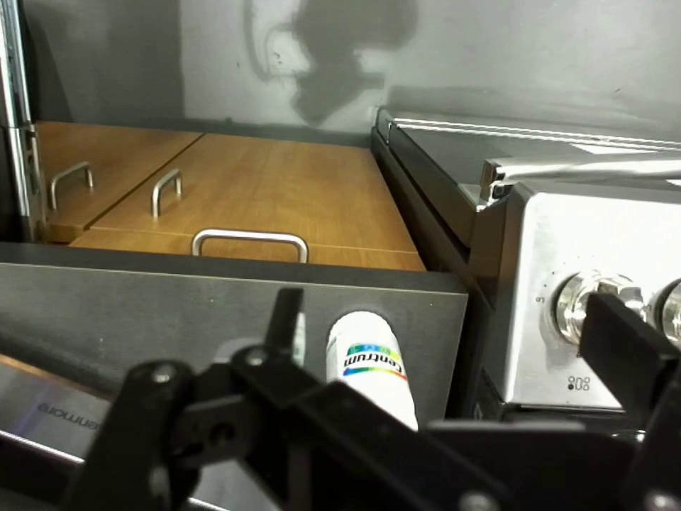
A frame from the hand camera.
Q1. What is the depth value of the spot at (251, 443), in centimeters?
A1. 11.6cm.

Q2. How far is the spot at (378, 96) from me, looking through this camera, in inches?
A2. 46.0in.

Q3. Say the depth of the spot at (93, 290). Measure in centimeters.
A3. 38.1cm.

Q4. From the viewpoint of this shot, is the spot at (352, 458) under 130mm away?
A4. Yes.

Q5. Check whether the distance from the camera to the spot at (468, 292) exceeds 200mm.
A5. Yes.

